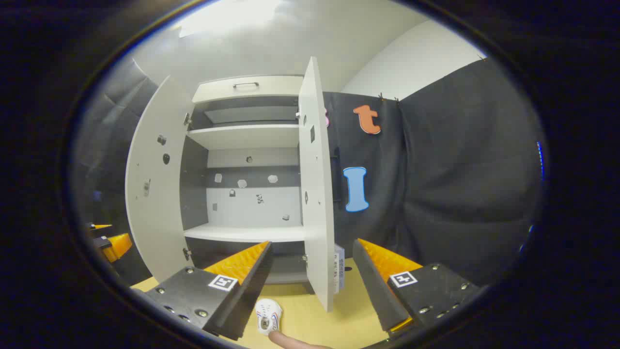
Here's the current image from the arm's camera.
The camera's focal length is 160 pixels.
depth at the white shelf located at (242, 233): 53.7 cm
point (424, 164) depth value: 87.8 cm
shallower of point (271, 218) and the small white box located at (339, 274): the small white box located at (339, 274)
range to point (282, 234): 54.1 cm
